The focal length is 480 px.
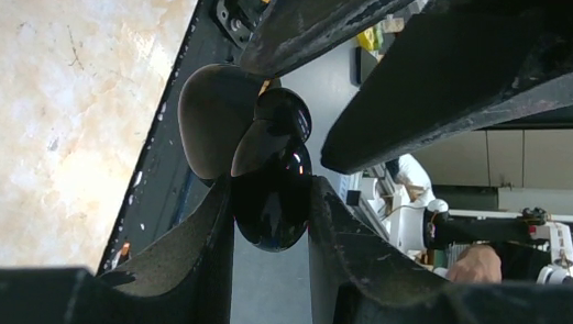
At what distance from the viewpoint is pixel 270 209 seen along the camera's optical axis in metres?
0.131

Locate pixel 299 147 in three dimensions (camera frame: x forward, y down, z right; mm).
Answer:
(133, -4, 3)

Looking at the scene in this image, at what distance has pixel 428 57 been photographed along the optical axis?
0.146 metres

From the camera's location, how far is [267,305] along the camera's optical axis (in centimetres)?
59.0

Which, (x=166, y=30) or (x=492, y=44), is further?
(x=166, y=30)

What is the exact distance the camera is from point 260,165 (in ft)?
0.414

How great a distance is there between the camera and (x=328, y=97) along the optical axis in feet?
2.580

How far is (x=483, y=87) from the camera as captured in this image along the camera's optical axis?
130 mm

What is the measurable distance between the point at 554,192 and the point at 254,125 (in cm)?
465.2

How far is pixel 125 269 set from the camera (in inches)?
3.14

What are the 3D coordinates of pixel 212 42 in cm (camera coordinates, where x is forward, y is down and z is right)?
(47.8, -12.3, -7.6)

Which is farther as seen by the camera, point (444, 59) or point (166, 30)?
point (166, 30)

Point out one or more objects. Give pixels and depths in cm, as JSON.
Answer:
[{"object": "charging case", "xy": [273, 205], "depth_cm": 13.1}]

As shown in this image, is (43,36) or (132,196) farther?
(132,196)

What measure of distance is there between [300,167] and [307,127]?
0.046 feet

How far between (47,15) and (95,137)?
0.298ft

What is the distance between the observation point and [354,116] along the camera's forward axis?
0.149 meters

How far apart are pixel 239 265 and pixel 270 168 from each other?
16.42 inches
